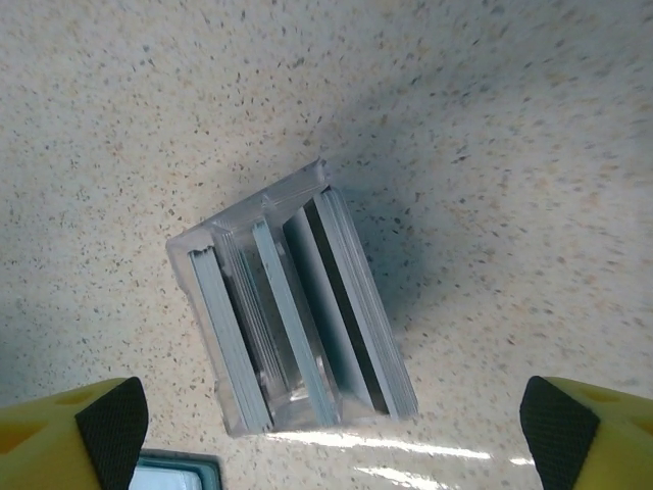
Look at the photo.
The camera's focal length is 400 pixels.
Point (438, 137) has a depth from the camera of 0.20 m.
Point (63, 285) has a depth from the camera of 0.29 m.
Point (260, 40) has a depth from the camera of 0.23 m.
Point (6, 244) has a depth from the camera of 0.31 m.
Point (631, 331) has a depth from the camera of 0.17 m.
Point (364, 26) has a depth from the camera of 0.21 m.
